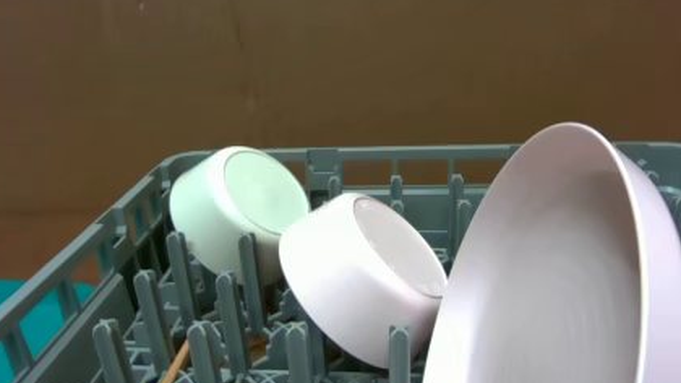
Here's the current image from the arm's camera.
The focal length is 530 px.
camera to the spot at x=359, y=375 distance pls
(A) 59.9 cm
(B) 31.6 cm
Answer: B
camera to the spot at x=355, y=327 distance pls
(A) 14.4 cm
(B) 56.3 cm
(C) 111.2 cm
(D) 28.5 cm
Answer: D
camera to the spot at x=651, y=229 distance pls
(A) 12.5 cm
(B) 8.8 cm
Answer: A
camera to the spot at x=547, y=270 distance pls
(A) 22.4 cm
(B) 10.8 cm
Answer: A
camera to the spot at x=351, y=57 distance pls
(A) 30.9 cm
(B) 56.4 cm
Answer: B
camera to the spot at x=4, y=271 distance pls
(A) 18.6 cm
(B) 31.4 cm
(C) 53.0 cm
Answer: C
